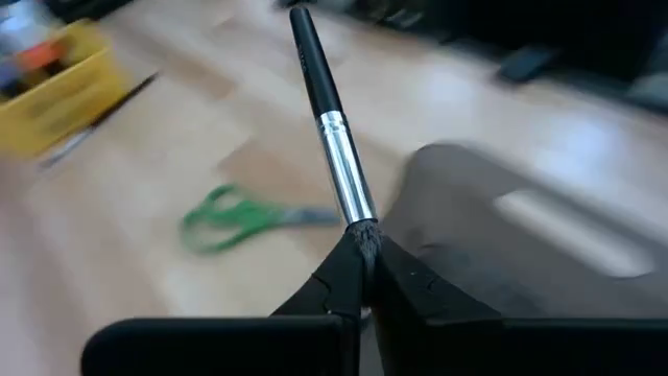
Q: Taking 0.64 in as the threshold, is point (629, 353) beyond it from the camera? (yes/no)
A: Yes
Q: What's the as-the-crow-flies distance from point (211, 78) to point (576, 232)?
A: 14.8 in
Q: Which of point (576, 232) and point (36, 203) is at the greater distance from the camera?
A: Point (36, 203)
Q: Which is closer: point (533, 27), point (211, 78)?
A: Point (533, 27)
